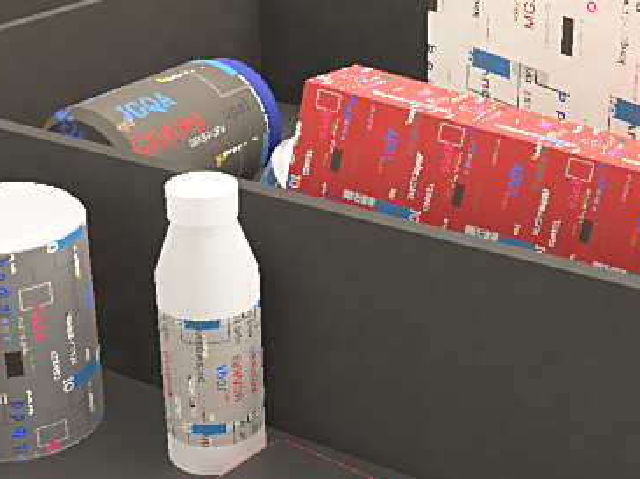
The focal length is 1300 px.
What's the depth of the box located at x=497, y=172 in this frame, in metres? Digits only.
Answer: 0.570
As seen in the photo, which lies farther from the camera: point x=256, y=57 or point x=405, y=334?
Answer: point x=256, y=57
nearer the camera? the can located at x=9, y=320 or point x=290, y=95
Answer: can located at x=9, y=320
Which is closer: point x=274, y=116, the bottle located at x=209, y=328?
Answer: bottle located at x=209, y=328
